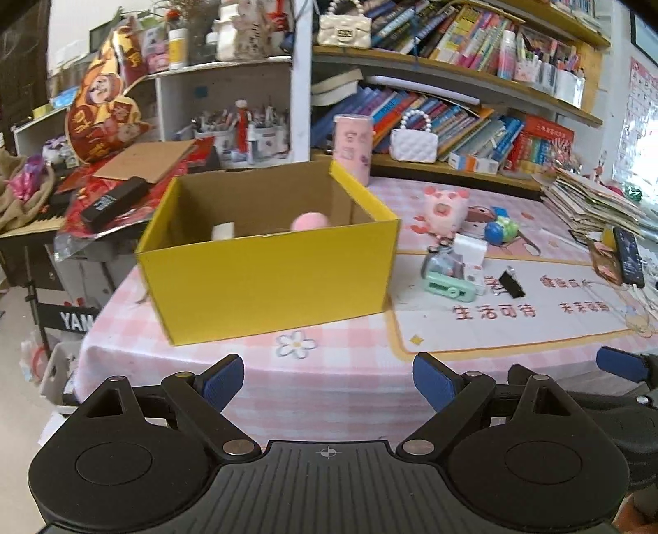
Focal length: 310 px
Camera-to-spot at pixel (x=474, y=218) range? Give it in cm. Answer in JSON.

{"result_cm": 59.8}

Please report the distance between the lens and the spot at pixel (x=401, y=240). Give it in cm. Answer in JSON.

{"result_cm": 49.7}

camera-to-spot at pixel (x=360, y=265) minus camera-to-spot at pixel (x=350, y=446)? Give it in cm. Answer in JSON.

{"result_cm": 24.0}

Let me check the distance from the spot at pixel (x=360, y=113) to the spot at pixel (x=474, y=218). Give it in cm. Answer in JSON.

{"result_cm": 42.1}

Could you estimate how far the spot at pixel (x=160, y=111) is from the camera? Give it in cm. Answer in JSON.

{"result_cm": 69.0}

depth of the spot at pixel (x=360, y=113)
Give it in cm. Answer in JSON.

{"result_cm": 74.1}

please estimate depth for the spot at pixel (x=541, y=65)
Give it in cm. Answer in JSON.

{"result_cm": 52.1}

